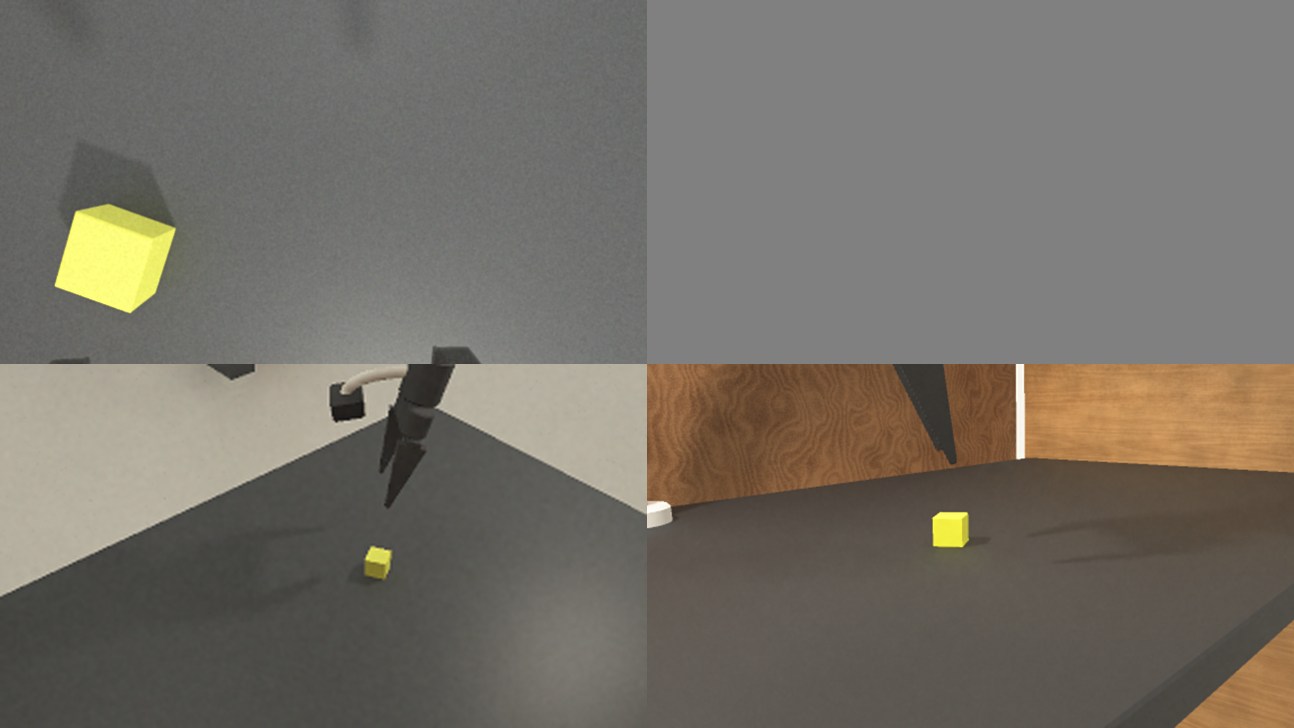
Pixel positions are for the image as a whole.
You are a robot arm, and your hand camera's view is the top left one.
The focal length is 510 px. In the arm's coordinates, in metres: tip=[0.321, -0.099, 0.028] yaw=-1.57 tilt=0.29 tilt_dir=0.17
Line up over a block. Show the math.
Block: pixel (114, 256)
Where the gripper would land: (290, 271)
Gap right in the picture ≈ -0.057 m
Gap up in the picture ≈ 0.012 m
Picture right, in the arm's axes = (cos(yaw), sin(yaw)) = (cos(-1.57), sin(-1.57)) = (0.001, -1.000)
Picture up, in the arm's axes = (-sin(yaw), cos(yaw)) = (1.000, 0.001)
Move = gap right · picture right + gap up · picture up = -0.057 · (0.001, -1.000) + 0.012 · (1.000, 0.001) = (0.012, 0.057) m
New position = tip + move = (0.321, -0.099) + (0.012, 0.057) = (0.333, -0.042) m
Length of the move = √(0.012² + 0.057²) = 0.058 m
Lined up already (within 0.02 m)? 0.058 ≥ 0.02, so no
